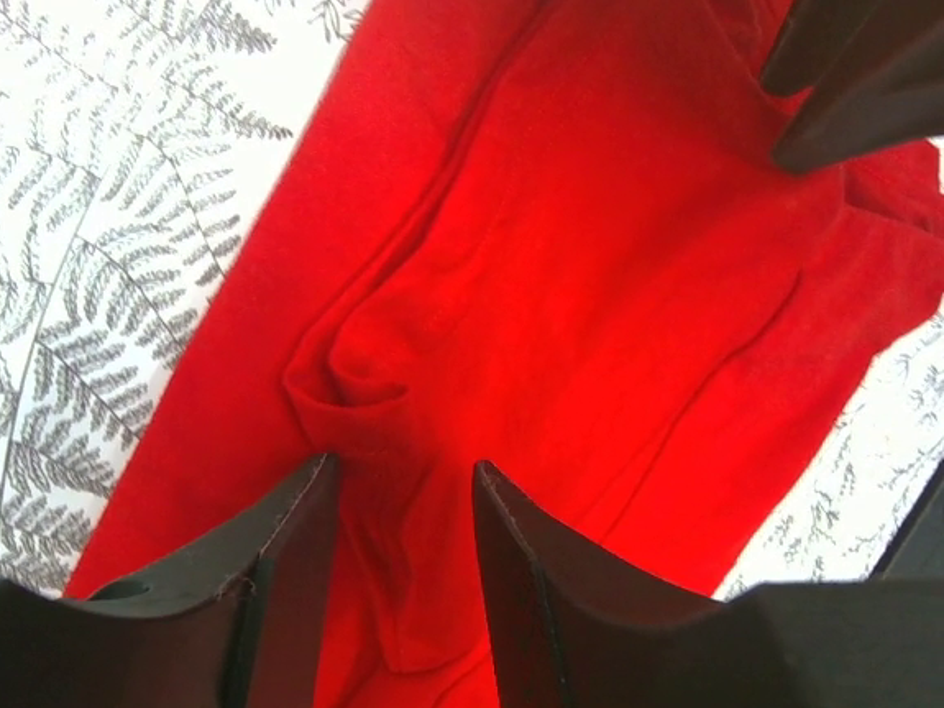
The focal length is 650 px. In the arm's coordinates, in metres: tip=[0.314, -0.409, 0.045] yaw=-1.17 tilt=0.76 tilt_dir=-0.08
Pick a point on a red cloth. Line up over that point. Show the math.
Red cloth: at (529, 255)
Where the gripper would land: (381, 457)
Offset right in the picture ≈ 0.042 m
Offset up in the picture ≈ 0.048 m
Picture right, in the arm's axes = (cos(yaw), sin(yaw)) = (cos(-1.17), sin(-1.17)) = (0.390, -0.921)
Picture up, in the arm's axes = (-sin(yaw), cos(yaw)) = (0.921, 0.390)
Move = offset right × picture right + offset up × picture up = 0.042 × (0.390, -0.921) + 0.048 × (0.921, 0.390) = (0.061, -0.020) m
New position = tip + move = (0.314, -0.409) + (0.061, -0.020) = (0.375, -0.429) m
Length of the move = √(0.061² + (-0.020)²) = 0.064 m
Already lined up (within 0.02 m)? 0.064 ≥ 0.02, so no
